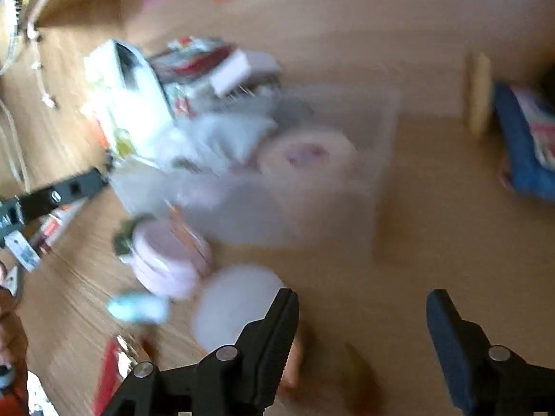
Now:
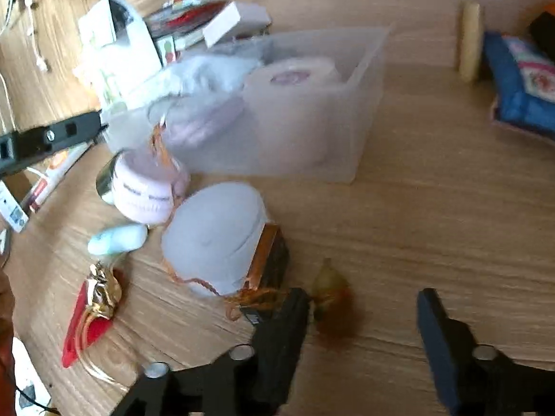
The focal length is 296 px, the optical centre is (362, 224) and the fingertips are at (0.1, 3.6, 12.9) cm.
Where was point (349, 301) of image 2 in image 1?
[372, 382]
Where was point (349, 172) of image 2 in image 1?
[367, 250]
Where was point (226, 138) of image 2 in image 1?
[242, 206]
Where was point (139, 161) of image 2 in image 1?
[158, 238]
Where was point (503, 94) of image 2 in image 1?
[514, 161]
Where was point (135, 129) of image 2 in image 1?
[149, 191]
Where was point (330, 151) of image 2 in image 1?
[349, 232]
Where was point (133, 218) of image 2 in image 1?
[157, 293]
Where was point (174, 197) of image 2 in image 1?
[198, 276]
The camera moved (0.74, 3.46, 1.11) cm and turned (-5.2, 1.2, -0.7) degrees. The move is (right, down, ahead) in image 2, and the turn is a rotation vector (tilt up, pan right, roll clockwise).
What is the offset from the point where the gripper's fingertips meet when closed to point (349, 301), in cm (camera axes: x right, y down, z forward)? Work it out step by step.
Match in image 1: (372, 382)
Lens distortion: too large to triangulate
Depth ≈ 14.3 cm
Right of the camera = (x − centre x) × depth ÷ focal length = (349 − 362) × 14.3 ÷ 296 = -0.6 cm
Down from the camera = (y − centre y) × depth ÷ focal length = (301 − 224) × 14.3 ÷ 296 = 3.7 cm
From the fingertips = (right, down, depth) − fingertips = (-0.6, 3.7, 14.3) − (0.1, 3.6, 12.9) = (-0.7, 0.1, 1.4) cm
Is that point where the fingertips would close? maybe
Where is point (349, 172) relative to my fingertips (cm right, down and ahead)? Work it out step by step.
Match in image 1: (367, 250)
Lens distortion: small
With the camera's turn undone = (367, 250) rotated by (5.2, -1.2, 0.7) degrees = (361, 223)
Disparity in y = 223 − 172 = 51 px
Pixels from centre = 223 − 224 = -1 px
Depth = (focal length × move down − pixels from centre × move ahead) ÷ disparity = (296 × 3.46 − (-1) × 1.11) ÷ 51 = (1024.16 − (-1.11)) ÷ 51 = 1025.27 ÷ 51 = 20.1 cm
Right of the camera = (x − centre x) × depth ÷ focal length = (349 − 362) × 20.1 ÷ 296 = -0.9 cm
Down from the camera = (y − centre y) × depth ÷ focal length = (172 − 224) × 20.1 ÷ 296 = -3.5 cm
From the fingertips = (right, down, depth) − fingertips = (-0.9, -3.5, 20.1) − (0.1, 3.6, 12.9) = (-1.0, -7.1, 7.2) cm
Is that point where the fingertips would close? no
